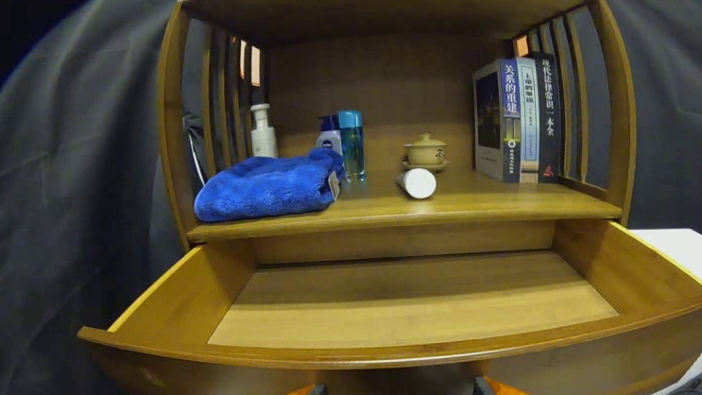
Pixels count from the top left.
Does the white pump bottle at column 264, row 132 lie beyond 77 cm of the camera? True or false?
false
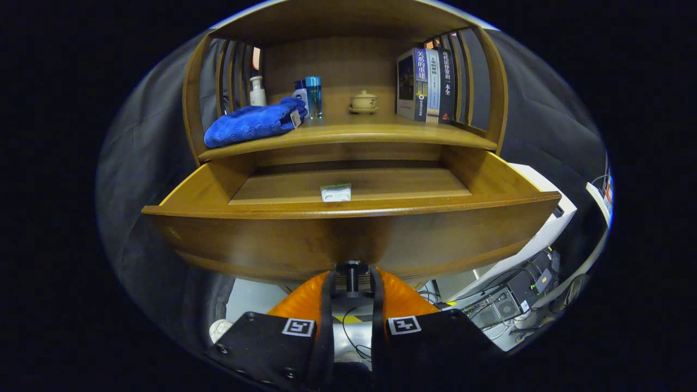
Does the surface at column 338, row 76 lie beyond 24 cm of the camera? True or false?
true
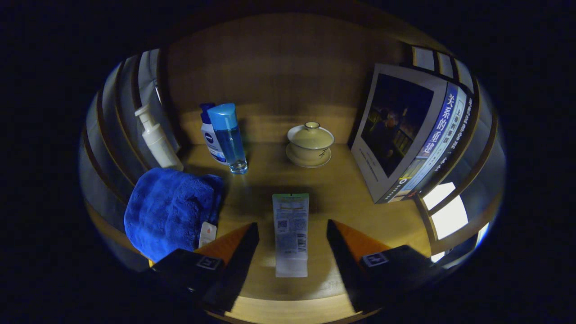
Does the cream lidded cup at column 310, row 144 lie beyond 45 cm of the camera? True or false?
false
